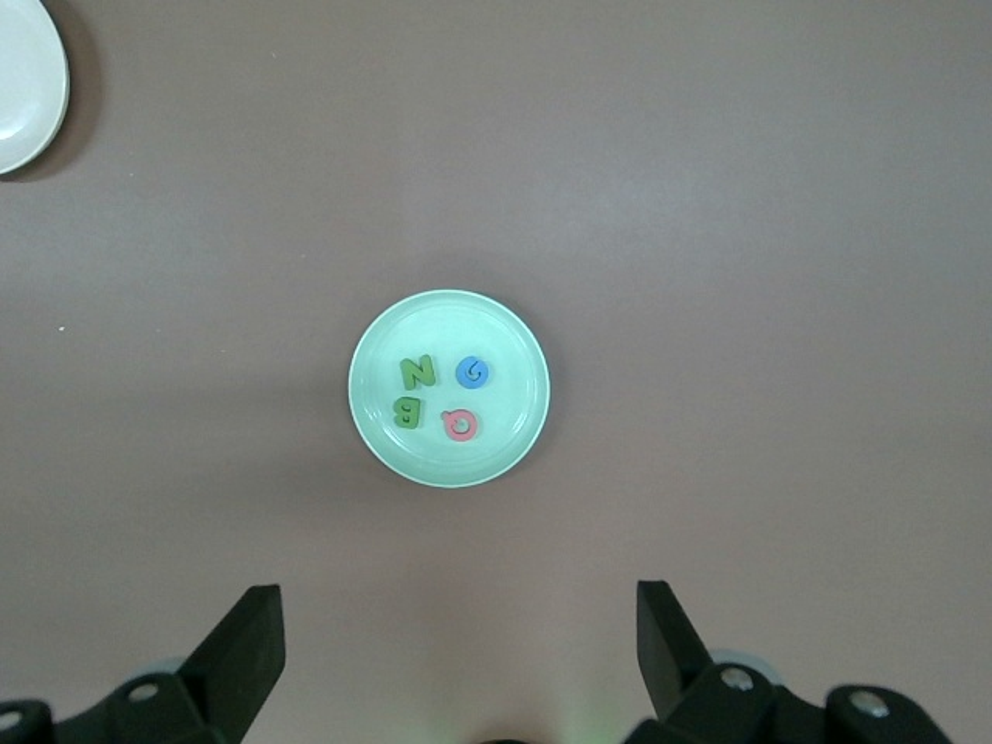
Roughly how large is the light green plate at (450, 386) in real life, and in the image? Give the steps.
True size ≈ 19.8 cm
Edges: (349, 389), (549, 389)
Apparent size = 549 - 349 = 200 px
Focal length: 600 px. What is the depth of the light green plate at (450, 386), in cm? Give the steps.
Depth = focal length * true size / apparent size = 600 * 19.8 / 200 = 59.4 cm
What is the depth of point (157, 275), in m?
0.605
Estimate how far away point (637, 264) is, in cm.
59.2
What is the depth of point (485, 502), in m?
0.633
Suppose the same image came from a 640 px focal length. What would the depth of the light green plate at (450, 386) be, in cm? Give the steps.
Depth = focal length * true size / apparent size = 640 * 19.8 / 200 = 63.4 cm
